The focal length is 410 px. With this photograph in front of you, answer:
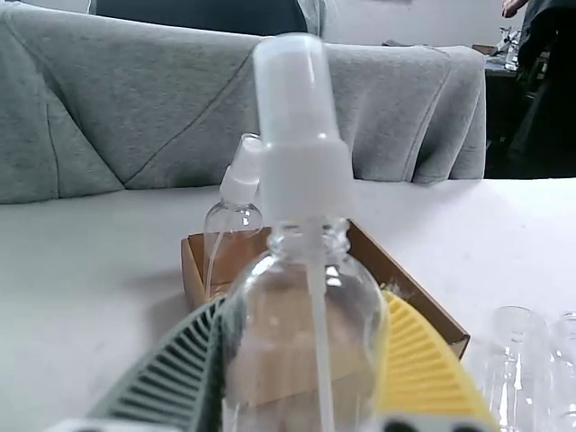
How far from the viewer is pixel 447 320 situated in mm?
277

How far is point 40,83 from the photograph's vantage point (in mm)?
341

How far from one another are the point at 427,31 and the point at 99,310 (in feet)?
8.357

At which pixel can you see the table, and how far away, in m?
(90, 260), 0.370 m

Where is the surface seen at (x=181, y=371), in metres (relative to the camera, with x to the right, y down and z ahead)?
(-0.024, 0.033, 0.088)

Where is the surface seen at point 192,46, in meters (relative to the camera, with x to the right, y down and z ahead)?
(-0.086, -0.150, 0.357)

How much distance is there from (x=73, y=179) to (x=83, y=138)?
5.3 cm

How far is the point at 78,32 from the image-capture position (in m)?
0.328

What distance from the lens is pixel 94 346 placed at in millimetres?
287

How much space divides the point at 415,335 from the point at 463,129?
45.6cm

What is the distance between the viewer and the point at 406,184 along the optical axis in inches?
21.22

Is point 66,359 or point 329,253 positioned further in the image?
point 66,359

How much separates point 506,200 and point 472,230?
0.332ft

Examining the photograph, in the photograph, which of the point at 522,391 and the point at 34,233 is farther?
the point at 34,233

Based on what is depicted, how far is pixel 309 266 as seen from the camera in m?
0.094

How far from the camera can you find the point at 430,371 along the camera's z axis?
0.091 metres

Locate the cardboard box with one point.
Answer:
(419,301)

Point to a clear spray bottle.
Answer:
[301, 359]

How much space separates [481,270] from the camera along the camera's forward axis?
386 mm
